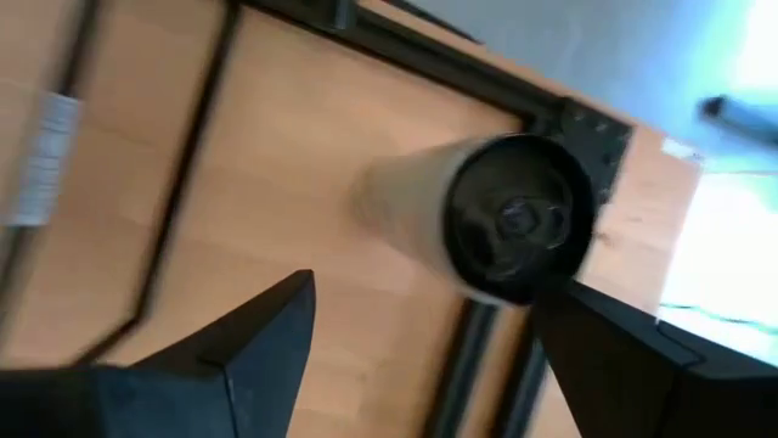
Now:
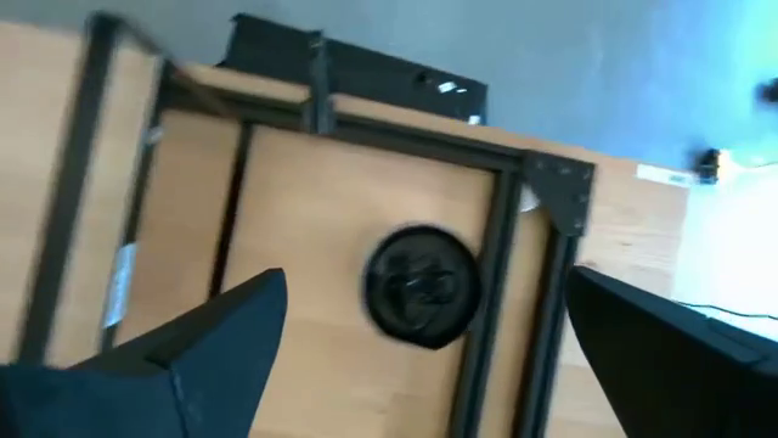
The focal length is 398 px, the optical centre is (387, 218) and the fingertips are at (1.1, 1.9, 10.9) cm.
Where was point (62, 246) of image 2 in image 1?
out of view
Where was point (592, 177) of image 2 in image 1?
[626, 139]
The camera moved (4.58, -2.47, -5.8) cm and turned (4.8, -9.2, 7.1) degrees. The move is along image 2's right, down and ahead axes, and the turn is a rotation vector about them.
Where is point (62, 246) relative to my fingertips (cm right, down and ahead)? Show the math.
In image 1: out of view, so can't triangulate
Estimated depth ≈ 14.3 cm
Right of the camera = (x - centre x) × depth / focal length = (62 - 387) × 14.3 / 398 = -11.7 cm
Down from the camera = (y - centre y) × depth / focal length = (246 - 218) × 14.3 / 398 = 1.0 cm
From the fingertips = (right, down, depth) - fingertips = (-11.7, 1.0, 14.3) - (1.1, 1.9, 10.9) = (-12.8, -0.9, 3.4) cm
If I closed now, would that point be between the fingertips? no
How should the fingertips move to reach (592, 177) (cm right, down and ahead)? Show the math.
In image 1: (626, 139)
Lens distortion: small
With the camera's turn undone = (626, 139) rotated by (-4.8, 9.2, -7.1) degrees = (706, 130)
Disparity in x = 706 - 592 = 114 px
Pixels from centre = 706 - 387 = 319 px
Depth = (focal length × move right - pixels from centre × move ahead) / disparity = (398 × 4.58 - 319 × (-5.8)) / 114 = (1822.84 - (-1850.2)) / 114 = 3673.04 / 114 = 32.2 cm
Right of the camera = (x - centre x) × depth / focal length = (592 - 387) × 32.2 / 398 = 16.6 cm
Down from the camera = (y - centre y) × depth / focal length = (177 - 218) × 32.2 / 398 = -3.3 cm
From the fingertips = (right, down, depth) - fingertips = (16.6, -3.3, 32.2) - (1.1, 1.9, 10.9) = (15.5, -5.2, 21.3) cm
If I closed now, would that point be between the fingertips? no
